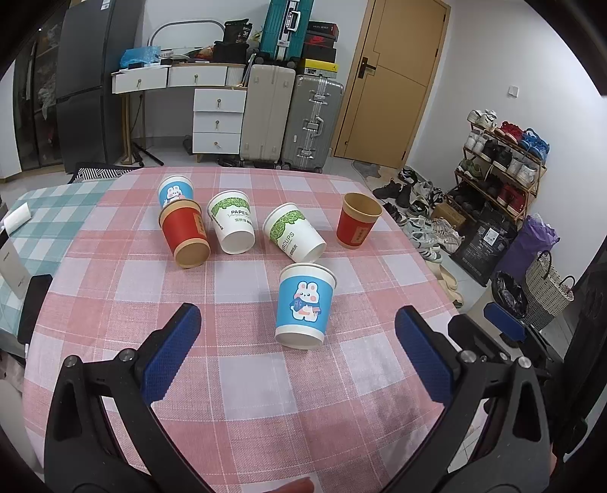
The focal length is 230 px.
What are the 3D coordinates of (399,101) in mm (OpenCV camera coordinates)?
(1076, -1453, 1992)

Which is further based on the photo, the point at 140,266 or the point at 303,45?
the point at 303,45

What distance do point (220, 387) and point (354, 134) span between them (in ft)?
7.92

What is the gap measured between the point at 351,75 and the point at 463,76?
1.27 meters

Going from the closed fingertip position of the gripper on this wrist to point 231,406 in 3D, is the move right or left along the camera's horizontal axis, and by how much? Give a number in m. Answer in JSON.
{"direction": "left", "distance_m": 0.067}

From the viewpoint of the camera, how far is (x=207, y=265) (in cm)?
32.6

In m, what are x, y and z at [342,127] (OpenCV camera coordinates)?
(0.442, -1.098, 2.097)

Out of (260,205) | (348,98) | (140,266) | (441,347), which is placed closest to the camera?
(441,347)

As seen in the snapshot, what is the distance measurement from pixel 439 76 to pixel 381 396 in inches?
118.59

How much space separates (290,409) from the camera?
198mm

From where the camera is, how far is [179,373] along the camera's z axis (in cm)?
19.9

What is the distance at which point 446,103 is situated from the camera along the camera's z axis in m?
1.83

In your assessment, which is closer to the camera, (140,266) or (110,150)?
(140,266)

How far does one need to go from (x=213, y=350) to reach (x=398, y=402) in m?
0.23

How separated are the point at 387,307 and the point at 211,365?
0.860ft

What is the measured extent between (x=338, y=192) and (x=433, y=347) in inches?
21.78

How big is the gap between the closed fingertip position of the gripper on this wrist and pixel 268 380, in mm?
153

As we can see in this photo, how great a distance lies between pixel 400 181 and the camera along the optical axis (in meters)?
2.22

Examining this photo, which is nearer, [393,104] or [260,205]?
[260,205]

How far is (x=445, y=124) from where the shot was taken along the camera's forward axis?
6.269 ft

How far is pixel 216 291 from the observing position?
0.970ft

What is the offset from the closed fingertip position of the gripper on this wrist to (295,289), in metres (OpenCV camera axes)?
(-0.002, 0.021, 0.122)

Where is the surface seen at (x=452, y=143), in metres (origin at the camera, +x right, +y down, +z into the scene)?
(1.586, -0.981, 1.853)

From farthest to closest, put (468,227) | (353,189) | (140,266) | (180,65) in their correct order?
(468,227)
(180,65)
(353,189)
(140,266)

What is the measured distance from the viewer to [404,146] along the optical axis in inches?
93.65

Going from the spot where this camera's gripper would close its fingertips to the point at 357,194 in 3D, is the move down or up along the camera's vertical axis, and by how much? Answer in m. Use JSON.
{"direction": "up", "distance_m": 0.118}

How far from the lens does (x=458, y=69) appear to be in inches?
60.65
